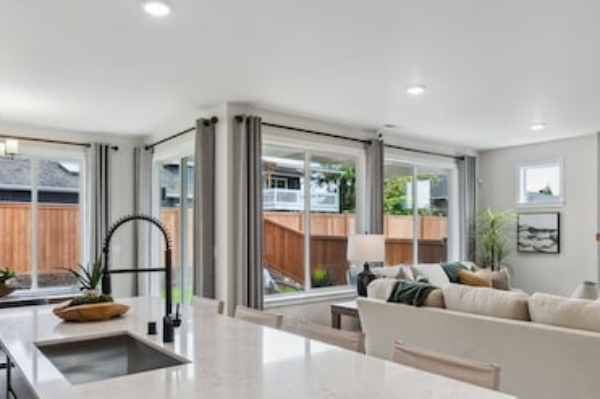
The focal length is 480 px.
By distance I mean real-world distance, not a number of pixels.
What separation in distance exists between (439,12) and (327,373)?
7.25 feet

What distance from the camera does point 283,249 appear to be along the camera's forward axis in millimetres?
5499

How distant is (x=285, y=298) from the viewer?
5.25 metres

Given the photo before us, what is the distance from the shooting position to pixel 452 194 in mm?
7428

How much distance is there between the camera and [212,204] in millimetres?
4924

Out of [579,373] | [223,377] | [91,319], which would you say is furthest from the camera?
[579,373]

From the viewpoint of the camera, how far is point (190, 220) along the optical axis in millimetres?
6056

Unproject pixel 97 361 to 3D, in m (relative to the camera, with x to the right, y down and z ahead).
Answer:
(-0.90, 0.72, 2.09)

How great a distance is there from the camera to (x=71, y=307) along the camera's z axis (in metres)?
2.37

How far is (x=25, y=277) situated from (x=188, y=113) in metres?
2.93

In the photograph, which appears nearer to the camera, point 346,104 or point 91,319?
point 91,319

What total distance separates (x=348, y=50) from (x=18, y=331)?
2636 mm

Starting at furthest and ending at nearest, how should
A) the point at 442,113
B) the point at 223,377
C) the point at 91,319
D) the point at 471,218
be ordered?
the point at 471,218 > the point at 442,113 > the point at 91,319 > the point at 223,377

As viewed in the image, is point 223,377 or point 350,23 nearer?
point 223,377

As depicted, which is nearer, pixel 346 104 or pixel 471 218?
pixel 346 104

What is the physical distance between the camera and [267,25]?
2993mm

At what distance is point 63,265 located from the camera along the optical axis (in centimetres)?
608

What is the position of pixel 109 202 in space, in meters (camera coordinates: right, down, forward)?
(-2.44, 0.05, 6.13)

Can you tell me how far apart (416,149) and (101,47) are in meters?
4.57

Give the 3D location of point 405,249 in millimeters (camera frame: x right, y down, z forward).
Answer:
(1501, 725, 6852)

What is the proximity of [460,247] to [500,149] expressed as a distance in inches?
64.5

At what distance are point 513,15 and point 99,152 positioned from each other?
504 centimetres

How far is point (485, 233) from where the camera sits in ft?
23.4
